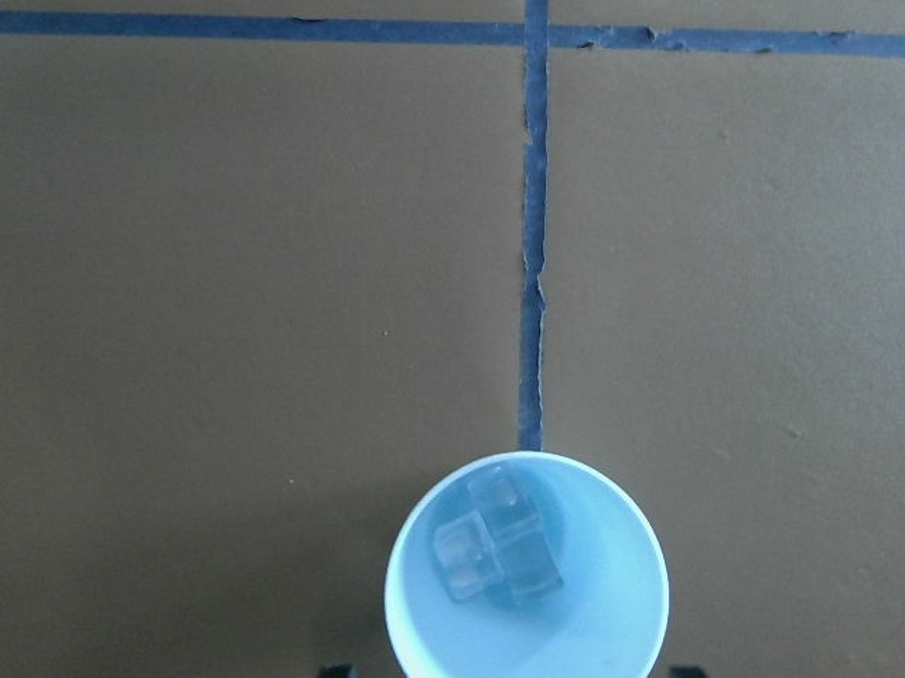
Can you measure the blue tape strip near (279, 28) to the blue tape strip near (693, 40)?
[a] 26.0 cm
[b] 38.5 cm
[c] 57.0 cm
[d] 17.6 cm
d
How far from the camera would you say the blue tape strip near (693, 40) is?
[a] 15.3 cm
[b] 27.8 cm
b
